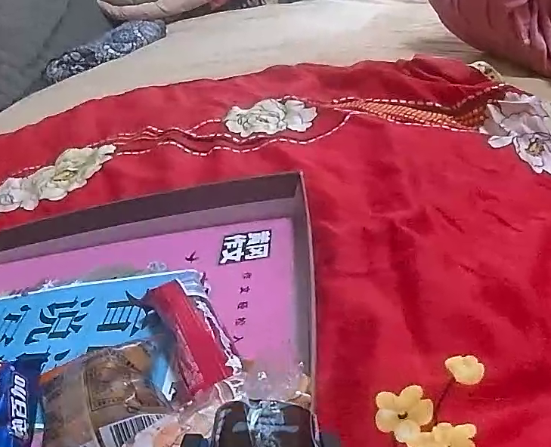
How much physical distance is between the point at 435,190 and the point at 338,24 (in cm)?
84.1

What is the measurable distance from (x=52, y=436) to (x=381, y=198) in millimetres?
237

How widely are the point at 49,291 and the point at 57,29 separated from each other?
1373mm

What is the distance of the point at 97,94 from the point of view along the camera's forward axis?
31.00 inches

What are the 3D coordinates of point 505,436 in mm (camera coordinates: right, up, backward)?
(89, -76, -147)

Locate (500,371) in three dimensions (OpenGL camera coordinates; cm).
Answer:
(9.6, -5.8, -17.2)

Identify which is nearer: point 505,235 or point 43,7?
point 505,235

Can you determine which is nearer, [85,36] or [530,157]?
[530,157]

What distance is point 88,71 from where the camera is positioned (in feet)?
3.629

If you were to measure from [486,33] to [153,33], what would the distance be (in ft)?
3.481

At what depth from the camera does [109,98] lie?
654mm

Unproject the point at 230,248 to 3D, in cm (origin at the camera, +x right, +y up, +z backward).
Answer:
(-2.7, -1.6, -28.7)

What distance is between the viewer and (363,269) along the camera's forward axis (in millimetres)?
246

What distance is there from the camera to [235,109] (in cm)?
48.8

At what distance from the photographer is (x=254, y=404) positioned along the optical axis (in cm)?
10.6

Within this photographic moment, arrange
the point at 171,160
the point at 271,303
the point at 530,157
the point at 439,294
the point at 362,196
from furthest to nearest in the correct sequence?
the point at 171,160 → the point at 530,157 → the point at 362,196 → the point at 271,303 → the point at 439,294

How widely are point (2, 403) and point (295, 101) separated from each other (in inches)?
16.19

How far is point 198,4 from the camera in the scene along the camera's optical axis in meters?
1.684

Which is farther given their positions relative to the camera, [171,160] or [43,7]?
[43,7]

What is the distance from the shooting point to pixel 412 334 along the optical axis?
0.196 meters

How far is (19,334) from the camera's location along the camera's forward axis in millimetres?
248

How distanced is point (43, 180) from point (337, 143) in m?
0.306

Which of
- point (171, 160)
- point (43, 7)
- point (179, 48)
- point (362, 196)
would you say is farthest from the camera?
point (43, 7)
